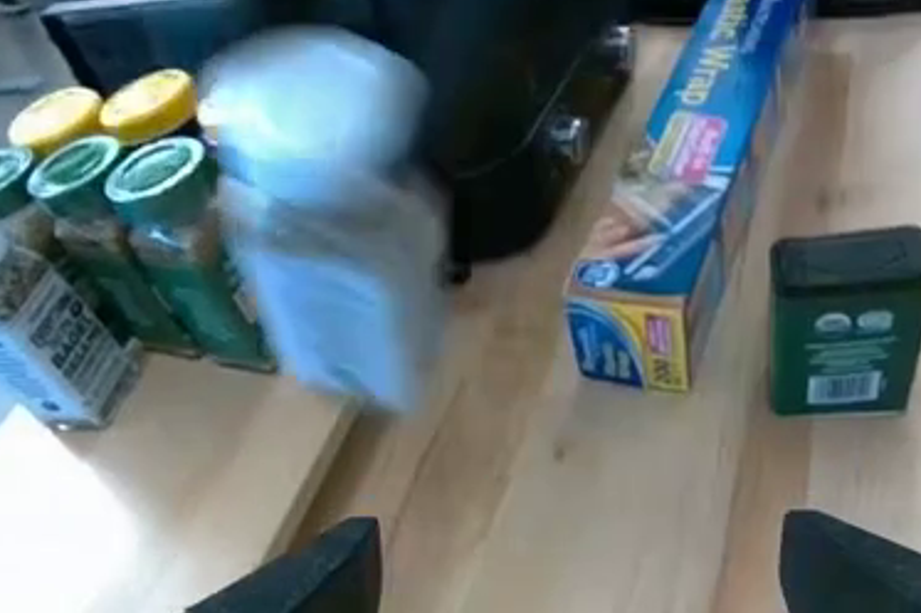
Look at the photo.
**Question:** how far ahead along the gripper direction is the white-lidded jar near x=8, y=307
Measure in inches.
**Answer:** Approx. 9.5 in

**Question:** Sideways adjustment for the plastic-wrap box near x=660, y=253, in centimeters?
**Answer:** Right by 6.3 cm

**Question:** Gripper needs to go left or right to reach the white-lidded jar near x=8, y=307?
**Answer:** Left

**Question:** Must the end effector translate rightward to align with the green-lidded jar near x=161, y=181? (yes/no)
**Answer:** No

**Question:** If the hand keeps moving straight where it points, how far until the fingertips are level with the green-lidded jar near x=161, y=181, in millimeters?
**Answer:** Approx. 246 mm

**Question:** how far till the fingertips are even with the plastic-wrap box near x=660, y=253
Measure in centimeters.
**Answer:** Approx. 27.4 cm

